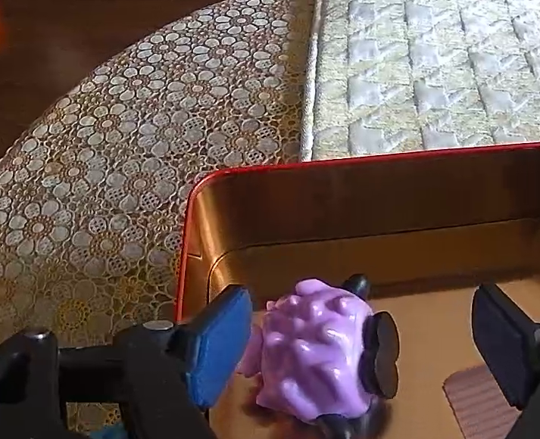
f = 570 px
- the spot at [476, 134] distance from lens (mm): 319
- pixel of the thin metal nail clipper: No thin metal nail clipper in this image
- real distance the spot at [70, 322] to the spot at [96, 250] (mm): 45
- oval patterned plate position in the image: Not found
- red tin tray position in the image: [391, 161]
